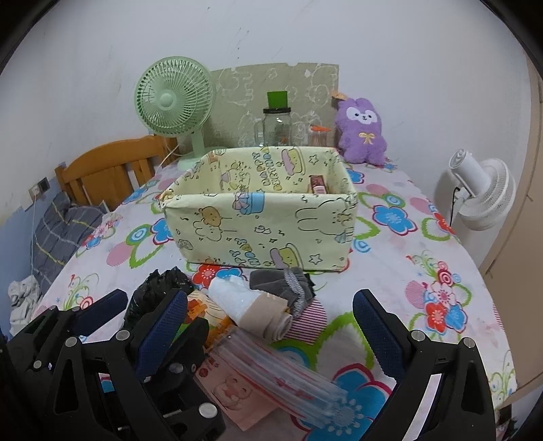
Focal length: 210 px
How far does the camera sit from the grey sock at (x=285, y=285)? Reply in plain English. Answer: 178 millimetres, roughly.
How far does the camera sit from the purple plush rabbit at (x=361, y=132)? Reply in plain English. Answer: 457 millimetres, roughly.
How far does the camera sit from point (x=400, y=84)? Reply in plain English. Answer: 436 millimetres, roughly.
